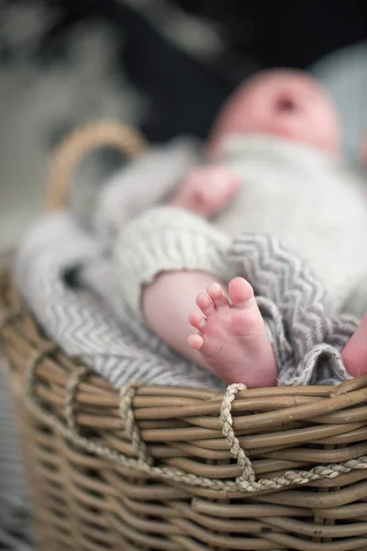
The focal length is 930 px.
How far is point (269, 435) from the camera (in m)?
0.491
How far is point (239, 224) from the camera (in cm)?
65.6
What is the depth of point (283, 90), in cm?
79.1
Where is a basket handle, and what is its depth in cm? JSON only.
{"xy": [82, 150], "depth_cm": 81.2}
